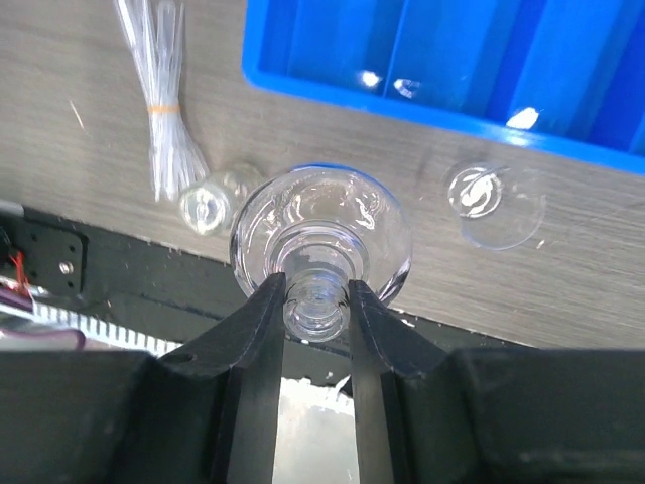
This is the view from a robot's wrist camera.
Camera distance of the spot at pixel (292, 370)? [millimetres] 403
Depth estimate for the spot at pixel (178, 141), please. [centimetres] 33.2
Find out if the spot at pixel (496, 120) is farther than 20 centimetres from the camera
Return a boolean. True
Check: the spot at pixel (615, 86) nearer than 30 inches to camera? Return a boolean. True
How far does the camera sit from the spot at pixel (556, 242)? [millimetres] 336
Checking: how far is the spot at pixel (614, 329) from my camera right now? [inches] 13.9
